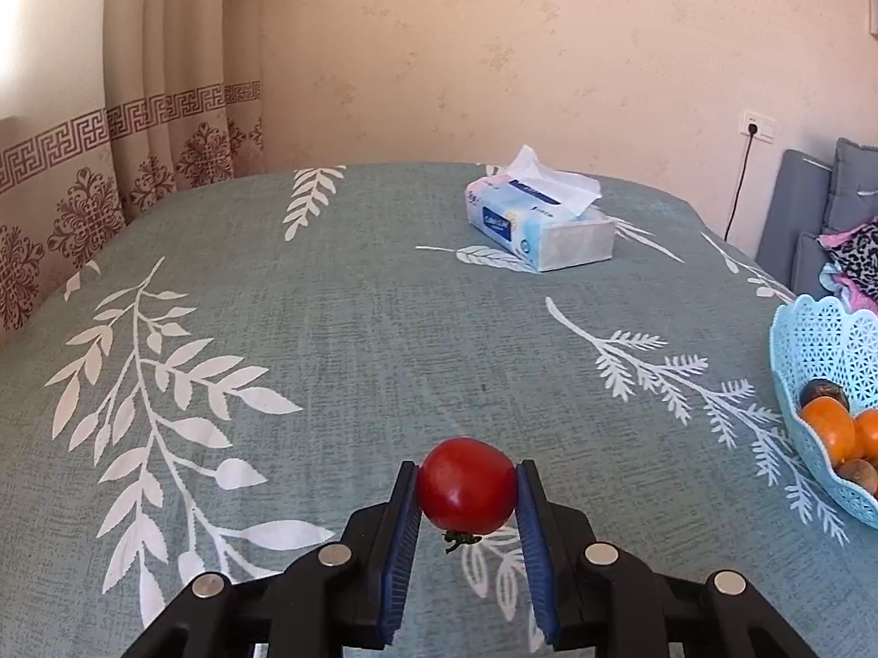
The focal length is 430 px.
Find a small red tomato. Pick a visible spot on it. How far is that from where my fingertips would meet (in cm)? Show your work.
Where the fingertips would meet: pixel (466, 476), depth ≈ 13.1 cm
Small red tomato: pixel (466, 481), depth ≈ 10.5 cm
Ahead = object depth - fingertip depth = 10.5 - 13.1 = -2.6 cm
Right of the fingertips ≈ 0.0 cm
Down from the fingertips ≈ -0.5 cm
Distance = √(ahead² + right² + down²) = √((-2.6)² + 0.0² + (-0.5)²) = 2.6 cm
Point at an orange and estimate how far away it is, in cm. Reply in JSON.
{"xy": [824, 415], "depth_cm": 17.0}
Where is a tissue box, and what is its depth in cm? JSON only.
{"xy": [516, 214], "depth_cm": 34.6}
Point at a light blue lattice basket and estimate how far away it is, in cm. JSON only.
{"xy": [817, 340], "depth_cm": 25.4}
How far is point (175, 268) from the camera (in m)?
0.32
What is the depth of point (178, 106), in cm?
52.3
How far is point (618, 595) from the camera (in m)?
0.06
